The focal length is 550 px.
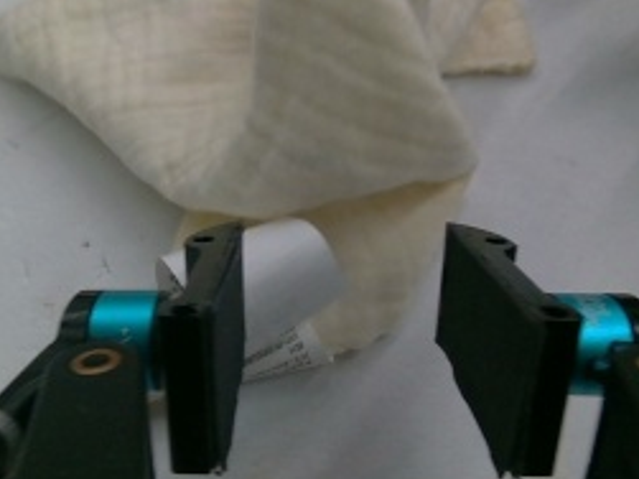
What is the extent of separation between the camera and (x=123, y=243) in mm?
157

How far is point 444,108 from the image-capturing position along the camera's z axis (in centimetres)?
14.8

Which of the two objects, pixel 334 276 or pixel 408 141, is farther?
pixel 408 141

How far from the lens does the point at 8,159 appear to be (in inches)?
6.65

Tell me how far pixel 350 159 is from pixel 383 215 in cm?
2.5

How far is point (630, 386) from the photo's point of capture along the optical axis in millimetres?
67

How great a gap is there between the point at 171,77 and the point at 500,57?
0.130m

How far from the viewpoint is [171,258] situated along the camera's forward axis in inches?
4.93

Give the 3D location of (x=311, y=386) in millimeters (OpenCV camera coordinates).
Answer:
(-2, 37, 141)

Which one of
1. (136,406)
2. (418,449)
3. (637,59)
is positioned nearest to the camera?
(136,406)

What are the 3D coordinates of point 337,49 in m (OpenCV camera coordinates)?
(0.004, -0.045, 0.131)

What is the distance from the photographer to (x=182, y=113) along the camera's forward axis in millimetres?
162

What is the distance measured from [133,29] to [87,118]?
3.6cm

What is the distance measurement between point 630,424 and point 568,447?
7.7 cm

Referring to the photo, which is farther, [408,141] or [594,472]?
[408,141]

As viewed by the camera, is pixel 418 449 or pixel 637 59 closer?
pixel 418 449

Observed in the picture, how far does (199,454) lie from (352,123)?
0.091 meters

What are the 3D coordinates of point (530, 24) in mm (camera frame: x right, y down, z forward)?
(89, -91, 238)

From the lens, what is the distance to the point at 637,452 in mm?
64

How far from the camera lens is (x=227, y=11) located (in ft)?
0.606

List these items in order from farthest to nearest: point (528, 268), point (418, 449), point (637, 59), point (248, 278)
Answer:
point (637, 59), point (528, 268), point (418, 449), point (248, 278)

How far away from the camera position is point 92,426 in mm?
56

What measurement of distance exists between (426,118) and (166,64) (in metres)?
0.083
